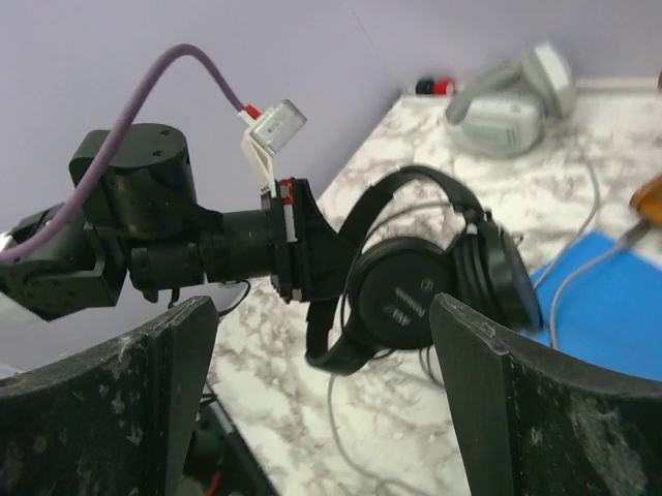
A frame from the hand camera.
To grab the blue folder at (610, 309), should the operator jog the gripper to the right or left, as seen in the camera image? Right.
If the black headphones at (396, 278) is to end up where the blue folder at (610, 309) is now, must it go right or left in the camera view? Right.
Were both items moved onto the same ray from the camera without changing their distances, which would be the occluder, the black headphones at (396, 278) or the blue folder at (610, 309)? The black headphones.
